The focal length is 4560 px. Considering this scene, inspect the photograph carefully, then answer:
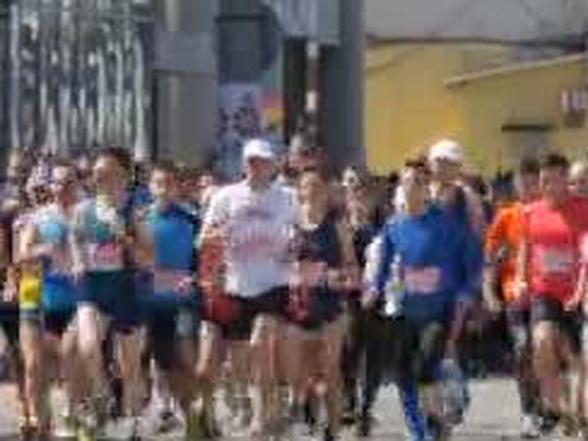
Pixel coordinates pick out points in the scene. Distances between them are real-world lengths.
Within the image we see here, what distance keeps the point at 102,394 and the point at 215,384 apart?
1.34 meters

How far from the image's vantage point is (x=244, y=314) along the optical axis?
87.4ft

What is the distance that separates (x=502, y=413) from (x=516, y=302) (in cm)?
361

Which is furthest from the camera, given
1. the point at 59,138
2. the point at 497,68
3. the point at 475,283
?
the point at 497,68

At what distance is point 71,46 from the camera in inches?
2187

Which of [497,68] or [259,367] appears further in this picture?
[497,68]

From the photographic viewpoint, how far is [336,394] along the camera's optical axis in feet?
87.6

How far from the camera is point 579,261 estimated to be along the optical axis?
27.0m

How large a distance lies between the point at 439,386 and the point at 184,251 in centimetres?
199

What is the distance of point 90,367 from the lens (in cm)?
2592

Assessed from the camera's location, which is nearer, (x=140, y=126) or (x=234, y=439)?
(x=234, y=439)

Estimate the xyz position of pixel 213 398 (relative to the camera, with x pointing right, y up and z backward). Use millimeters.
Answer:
(-491, -1085, -27743)

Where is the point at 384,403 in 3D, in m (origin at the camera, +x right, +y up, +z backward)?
(0.66, -1.33, -33.09)

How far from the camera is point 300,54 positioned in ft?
206

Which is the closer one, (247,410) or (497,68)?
(247,410)

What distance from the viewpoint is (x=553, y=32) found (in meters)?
72.0

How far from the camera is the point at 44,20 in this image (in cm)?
5455

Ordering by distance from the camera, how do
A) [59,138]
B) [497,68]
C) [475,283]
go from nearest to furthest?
[475,283]
[59,138]
[497,68]

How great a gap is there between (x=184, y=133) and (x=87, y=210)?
105 ft

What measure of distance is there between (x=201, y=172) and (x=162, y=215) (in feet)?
18.5

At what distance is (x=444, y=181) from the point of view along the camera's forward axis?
86.1 feet

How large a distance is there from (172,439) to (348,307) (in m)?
1.70

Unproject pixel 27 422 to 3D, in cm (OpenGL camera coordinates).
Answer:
(-155, -118, -2655)
